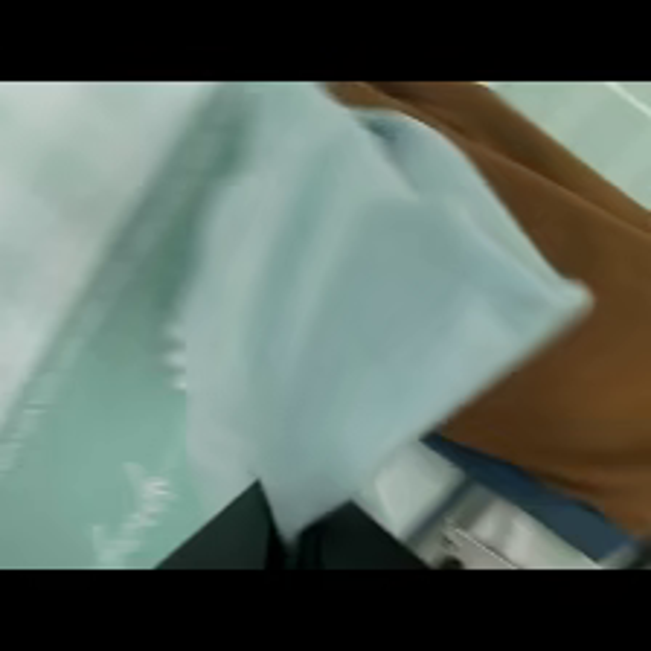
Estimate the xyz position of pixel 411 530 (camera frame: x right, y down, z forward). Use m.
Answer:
(0.097, 0.128, 0.503)

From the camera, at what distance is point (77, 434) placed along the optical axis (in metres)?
0.54

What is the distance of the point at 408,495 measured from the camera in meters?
0.50

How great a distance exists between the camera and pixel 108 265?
51.0cm

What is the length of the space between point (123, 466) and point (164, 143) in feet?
0.83

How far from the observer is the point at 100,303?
517 millimetres

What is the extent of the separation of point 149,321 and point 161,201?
90 mm

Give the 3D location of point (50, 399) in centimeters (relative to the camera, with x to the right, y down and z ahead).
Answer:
(-18.8, 3.1, 54.2)

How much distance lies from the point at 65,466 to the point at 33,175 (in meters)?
0.23

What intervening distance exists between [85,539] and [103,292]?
0.21 m

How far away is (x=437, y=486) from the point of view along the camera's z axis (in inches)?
19.40

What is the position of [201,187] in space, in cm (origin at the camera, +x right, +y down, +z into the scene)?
(-5.8, -12.6, 48.1)

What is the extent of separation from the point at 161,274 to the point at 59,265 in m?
0.08

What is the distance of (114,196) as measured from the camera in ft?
1.63

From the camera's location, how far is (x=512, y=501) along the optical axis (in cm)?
46.8

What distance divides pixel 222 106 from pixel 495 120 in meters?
0.18

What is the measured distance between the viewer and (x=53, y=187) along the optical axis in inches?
19.98

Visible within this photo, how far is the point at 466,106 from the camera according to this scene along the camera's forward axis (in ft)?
1.38
